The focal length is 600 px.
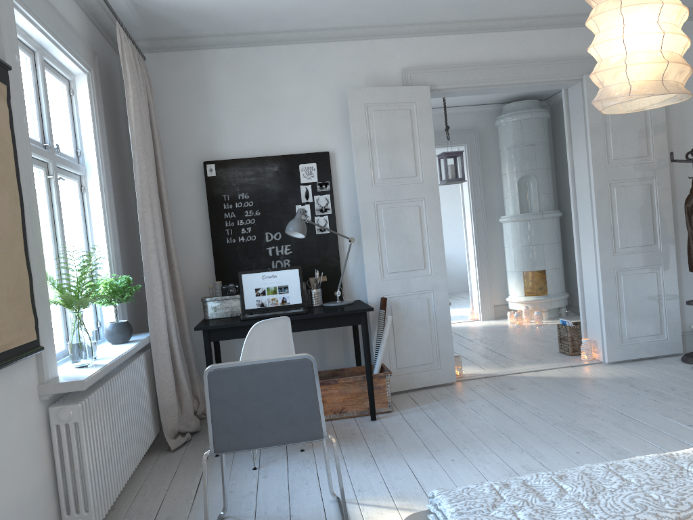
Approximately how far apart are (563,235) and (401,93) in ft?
14.1

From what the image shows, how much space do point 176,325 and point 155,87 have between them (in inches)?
71.1

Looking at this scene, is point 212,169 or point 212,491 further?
point 212,169

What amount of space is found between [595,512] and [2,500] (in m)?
1.88

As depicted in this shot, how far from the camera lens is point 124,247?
13.2ft

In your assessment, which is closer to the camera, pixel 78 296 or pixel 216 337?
pixel 78 296

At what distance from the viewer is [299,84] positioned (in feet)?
15.1

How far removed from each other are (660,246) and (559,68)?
5.48 feet

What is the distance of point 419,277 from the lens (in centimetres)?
465

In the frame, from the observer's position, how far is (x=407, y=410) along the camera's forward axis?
13.7 ft

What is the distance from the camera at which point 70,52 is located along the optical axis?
3.25 m

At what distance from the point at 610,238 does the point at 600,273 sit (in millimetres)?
296

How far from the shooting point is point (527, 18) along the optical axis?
4704mm

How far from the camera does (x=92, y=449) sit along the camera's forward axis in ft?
8.38

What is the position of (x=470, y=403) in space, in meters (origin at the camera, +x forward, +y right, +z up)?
(4.18, 0.86, -0.92)

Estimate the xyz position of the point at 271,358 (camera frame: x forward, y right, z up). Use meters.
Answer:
(2.25, -0.28, -0.33)

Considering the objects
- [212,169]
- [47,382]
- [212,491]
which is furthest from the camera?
[212,169]

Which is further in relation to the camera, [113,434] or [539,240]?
[539,240]

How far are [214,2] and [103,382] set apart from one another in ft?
8.18

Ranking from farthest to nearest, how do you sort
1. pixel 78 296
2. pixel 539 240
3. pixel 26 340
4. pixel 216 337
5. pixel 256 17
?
pixel 539 240
pixel 256 17
pixel 216 337
pixel 78 296
pixel 26 340

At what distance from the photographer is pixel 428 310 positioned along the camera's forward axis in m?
4.69

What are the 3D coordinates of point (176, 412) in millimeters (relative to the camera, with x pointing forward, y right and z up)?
(3860, -1090, -911)

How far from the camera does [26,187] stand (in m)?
2.44
